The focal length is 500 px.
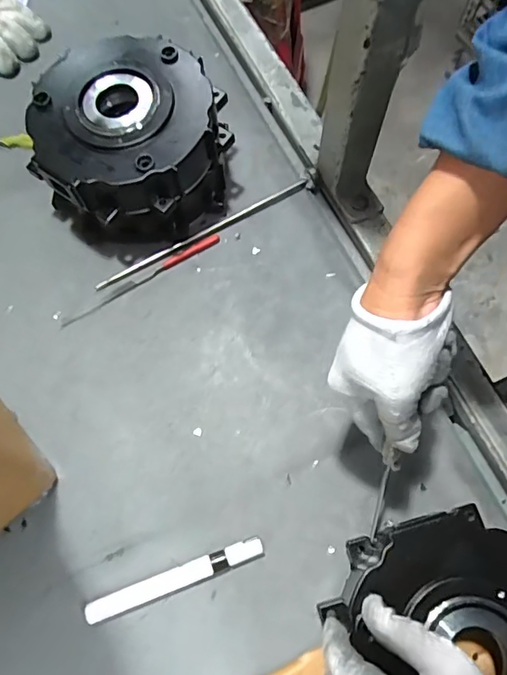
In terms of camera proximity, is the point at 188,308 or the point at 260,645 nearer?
the point at 260,645

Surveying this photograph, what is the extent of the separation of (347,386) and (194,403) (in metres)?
0.178

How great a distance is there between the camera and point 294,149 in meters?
0.552

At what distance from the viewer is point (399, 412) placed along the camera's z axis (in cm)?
30.3

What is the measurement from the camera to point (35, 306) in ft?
1.623

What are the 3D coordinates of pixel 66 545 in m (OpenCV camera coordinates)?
(-0.153, 0.171, 0.413)

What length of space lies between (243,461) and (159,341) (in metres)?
0.138

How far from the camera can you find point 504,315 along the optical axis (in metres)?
1.301

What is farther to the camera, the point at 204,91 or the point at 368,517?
the point at 204,91

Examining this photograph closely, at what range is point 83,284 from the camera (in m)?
0.500

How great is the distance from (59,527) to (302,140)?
45.2 cm

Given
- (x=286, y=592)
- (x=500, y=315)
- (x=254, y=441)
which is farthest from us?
(x=500, y=315)

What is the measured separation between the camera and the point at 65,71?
1.601 ft

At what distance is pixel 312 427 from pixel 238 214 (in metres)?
0.229

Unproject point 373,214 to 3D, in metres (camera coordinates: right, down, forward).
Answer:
(0.121, -0.124, 0.510)

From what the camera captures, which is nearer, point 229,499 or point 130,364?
point 229,499

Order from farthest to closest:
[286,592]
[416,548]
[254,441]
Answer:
[254,441] → [286,592] → [416,548]

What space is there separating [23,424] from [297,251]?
11.95 inches

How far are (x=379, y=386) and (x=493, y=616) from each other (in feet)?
0.599

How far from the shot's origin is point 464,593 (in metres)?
0.343

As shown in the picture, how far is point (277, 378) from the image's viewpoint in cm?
46.4

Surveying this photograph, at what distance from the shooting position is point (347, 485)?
16.84 inches

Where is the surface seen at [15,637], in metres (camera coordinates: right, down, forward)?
(-0.185, 0.234, 0.393)
